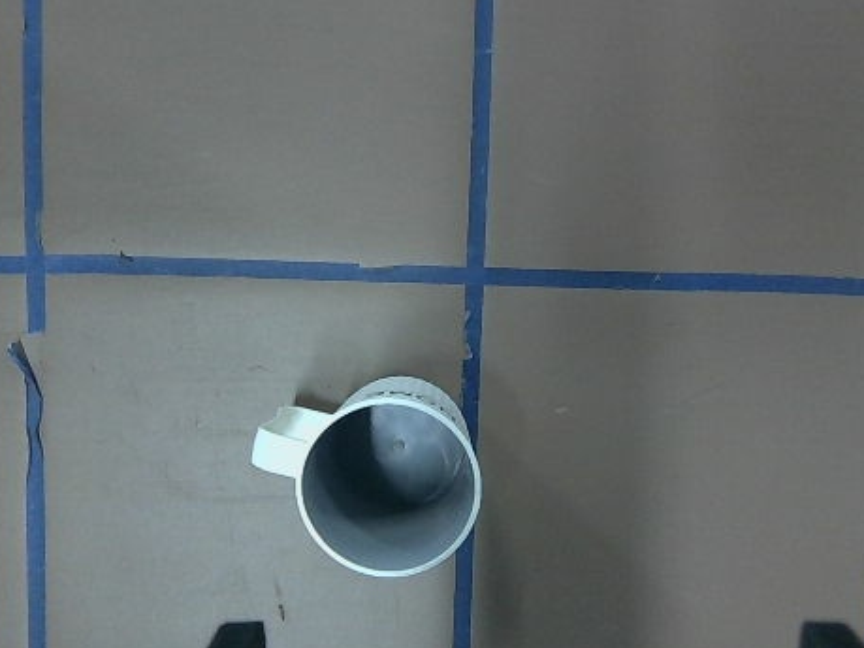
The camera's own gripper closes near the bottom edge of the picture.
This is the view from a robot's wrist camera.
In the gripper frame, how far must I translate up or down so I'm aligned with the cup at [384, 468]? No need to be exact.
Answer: down 5 cm
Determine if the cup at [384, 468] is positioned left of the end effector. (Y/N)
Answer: Y
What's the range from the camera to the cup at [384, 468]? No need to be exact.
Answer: 49 cm
